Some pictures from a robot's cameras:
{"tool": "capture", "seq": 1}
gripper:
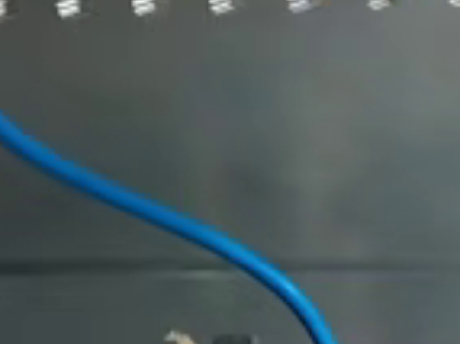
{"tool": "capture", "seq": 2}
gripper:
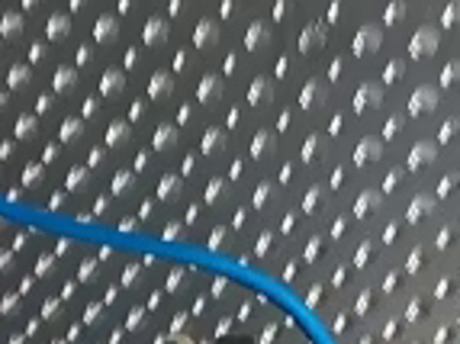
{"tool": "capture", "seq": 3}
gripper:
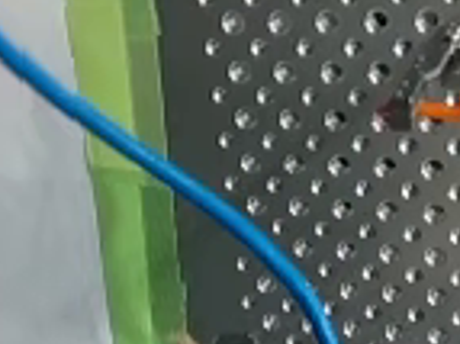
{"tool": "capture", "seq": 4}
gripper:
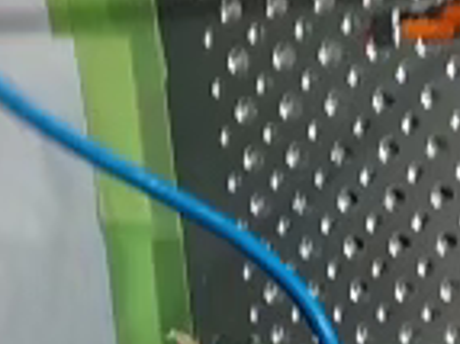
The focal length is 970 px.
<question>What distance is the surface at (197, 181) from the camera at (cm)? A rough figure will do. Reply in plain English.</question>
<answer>The z-distance from the camera to the surface at (197, 181) is 43 cm.</answer>
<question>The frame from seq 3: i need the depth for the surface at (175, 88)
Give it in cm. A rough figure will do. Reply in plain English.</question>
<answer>From the lens, the surface at (175, 88) is about 42 cm away.</answer>
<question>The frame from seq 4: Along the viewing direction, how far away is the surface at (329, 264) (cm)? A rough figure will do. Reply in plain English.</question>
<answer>The distance between the lens and the surface at (329, 264) is 41 cm.</answer>
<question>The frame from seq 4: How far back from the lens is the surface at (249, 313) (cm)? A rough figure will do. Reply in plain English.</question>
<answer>From where the picture was taken, the surface at (249, 313) is about 43 cm away.</answer>
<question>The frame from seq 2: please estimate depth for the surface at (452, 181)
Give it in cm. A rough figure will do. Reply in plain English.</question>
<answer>The photo places the surface at (452, 181) at a depth of 34 cm.</answer>
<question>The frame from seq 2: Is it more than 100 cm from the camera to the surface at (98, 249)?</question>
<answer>no</answer>
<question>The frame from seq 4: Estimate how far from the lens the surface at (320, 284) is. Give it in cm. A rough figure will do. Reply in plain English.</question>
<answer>As far as I can tell, the surface at (320, 284) is 42 cm from the camera.</answer>
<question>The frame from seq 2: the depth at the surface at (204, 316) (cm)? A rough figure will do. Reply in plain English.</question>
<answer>Looking through the camera, the surface at (204, 316) is about 39 cm away.</answer>
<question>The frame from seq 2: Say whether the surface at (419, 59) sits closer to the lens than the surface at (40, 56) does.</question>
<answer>yes</answer>
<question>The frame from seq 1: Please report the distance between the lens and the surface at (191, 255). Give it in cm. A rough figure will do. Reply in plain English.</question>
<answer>The camera sees the surface at (191, 255) at a depth of 26 cm.</answer>
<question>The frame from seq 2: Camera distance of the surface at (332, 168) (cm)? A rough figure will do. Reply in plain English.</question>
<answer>The camera sees the surface at (332, 168) at a depth of 35 cm.</answer>
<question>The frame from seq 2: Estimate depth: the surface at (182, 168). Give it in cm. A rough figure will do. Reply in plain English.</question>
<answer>From the lens, the surface at (182, 168) is about 38 cm away.</answer>
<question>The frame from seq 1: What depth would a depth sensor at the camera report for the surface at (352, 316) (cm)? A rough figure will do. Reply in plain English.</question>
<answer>The distance between the lens and the surface at (352, 316) is 25 cm.</answer>
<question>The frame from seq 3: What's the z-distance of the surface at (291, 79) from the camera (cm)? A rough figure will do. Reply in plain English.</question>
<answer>The surface at (291, 79) is at a depth of 40 cm.</answer>
